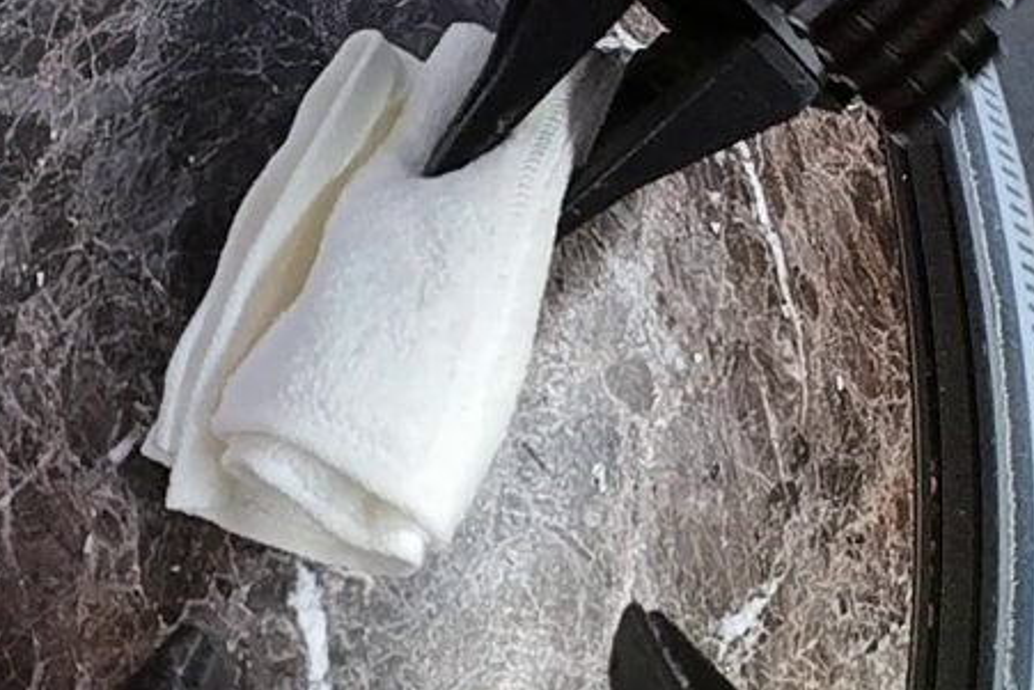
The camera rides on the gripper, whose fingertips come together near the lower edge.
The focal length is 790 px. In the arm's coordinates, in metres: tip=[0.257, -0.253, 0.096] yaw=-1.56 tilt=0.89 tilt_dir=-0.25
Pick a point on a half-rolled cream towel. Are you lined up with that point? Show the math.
Half-rolled cream towel: pixel (345, 377)
Where the gripper would land if lowered vertically: (311, 624)
Gap right in the picture ~ -0.003 m
Gap up in the picture ~ 0.047 m
Picture right, in the arm's axes = (cos(yaw), sin(yaw)) = (cos(-1.56), sin(-1.56)) = (0.011, -1.000)
Picture up, in the arm's axes = (-sin(yaw), cos(yaw)) = (1.000, 0.011)
Move = gap right * picture right + gap up * picture up = -0.003 * (0.011, -1.000) + 0.047 * (1.000, 0.011) = (0.047, 0.004) m
Target = tip + move = (0.257, -0.253) + (0.047, 0.004) = (0.304, -0.249) m
Length of the move = sqrt(0.047**2 + 0.004**2) = 0.047 m
Lined up (within 0.02 m)? 0.047 >= 0.02, so no
